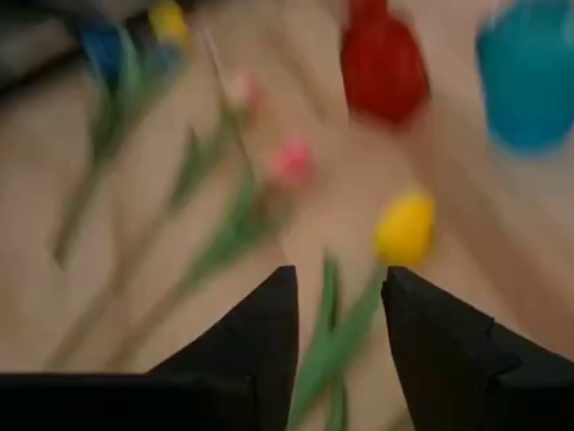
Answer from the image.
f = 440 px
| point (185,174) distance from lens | 15 in |
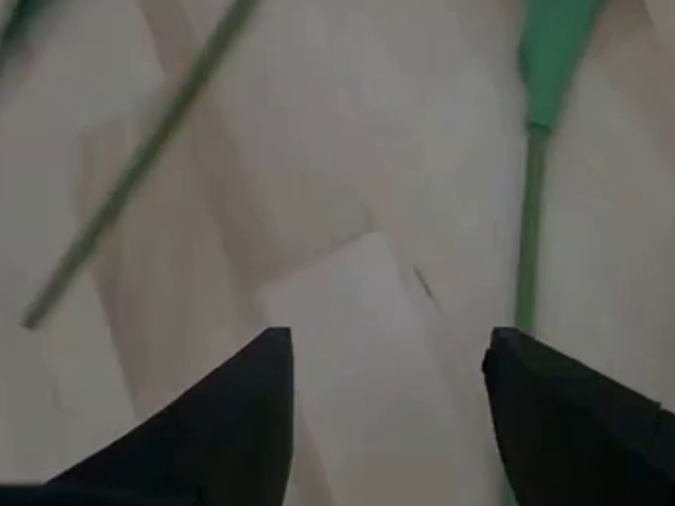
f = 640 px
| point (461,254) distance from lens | 7 in |
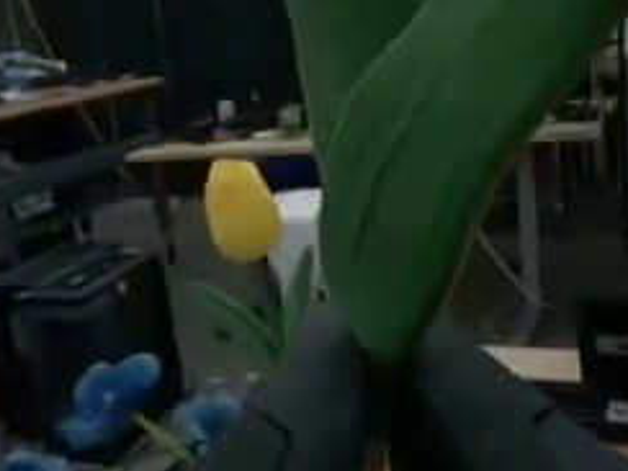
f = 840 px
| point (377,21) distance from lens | 4 in |
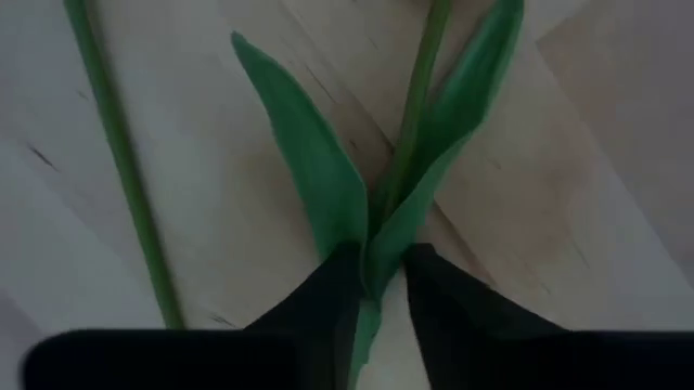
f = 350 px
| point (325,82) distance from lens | 3 in |
